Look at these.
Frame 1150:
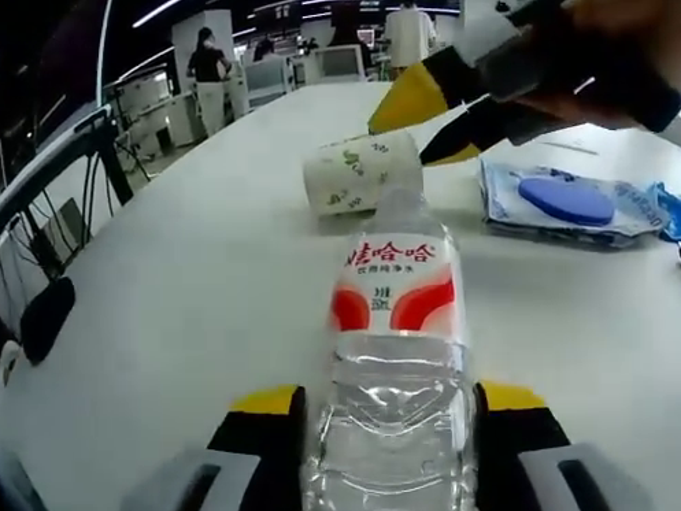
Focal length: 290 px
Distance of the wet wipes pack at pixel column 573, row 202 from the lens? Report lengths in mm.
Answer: 196
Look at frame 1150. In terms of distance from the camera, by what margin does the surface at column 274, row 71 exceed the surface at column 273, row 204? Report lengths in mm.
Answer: 2118
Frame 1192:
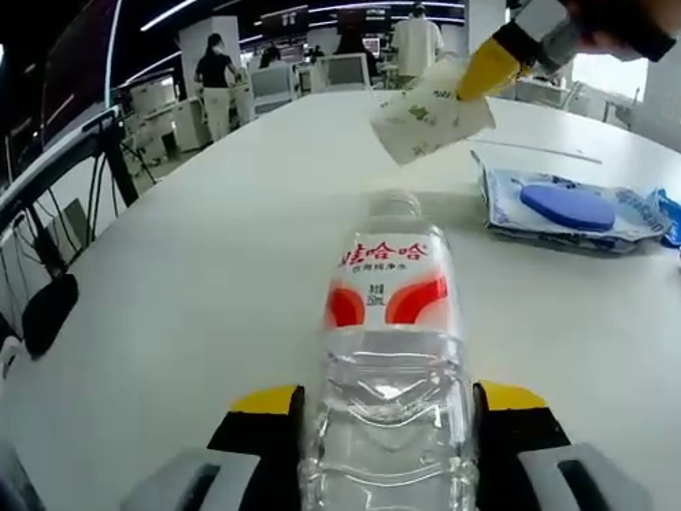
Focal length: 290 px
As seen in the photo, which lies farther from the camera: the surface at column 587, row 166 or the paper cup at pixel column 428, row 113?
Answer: surface at column 587, row 166
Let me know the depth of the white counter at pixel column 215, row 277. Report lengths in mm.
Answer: 203
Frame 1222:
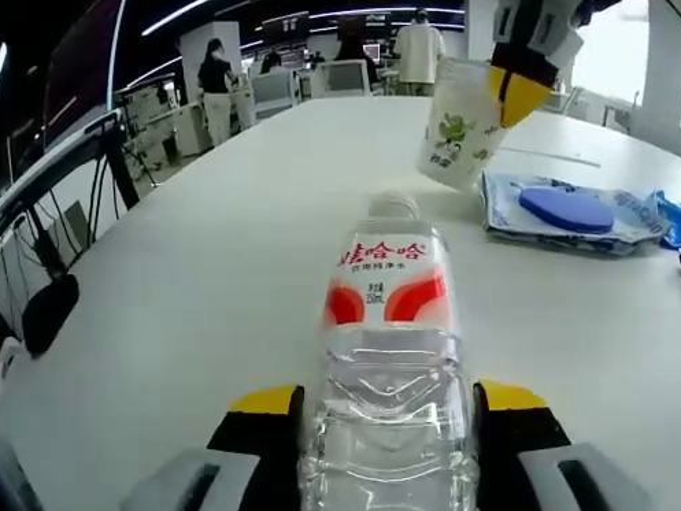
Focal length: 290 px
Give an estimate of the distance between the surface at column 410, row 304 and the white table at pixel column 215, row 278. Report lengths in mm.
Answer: 161
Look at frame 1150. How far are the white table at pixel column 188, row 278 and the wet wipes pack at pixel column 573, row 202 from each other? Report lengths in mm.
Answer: 335
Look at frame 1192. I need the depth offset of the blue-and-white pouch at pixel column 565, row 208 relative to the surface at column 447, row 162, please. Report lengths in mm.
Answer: -124
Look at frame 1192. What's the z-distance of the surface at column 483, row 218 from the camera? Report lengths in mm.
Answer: 218
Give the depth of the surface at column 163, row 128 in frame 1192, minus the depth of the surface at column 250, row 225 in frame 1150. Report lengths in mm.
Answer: 3107
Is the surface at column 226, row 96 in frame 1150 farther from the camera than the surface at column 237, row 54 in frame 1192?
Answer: no
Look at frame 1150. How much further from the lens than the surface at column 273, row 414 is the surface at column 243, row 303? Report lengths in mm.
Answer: 93
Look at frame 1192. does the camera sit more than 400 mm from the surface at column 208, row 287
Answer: no
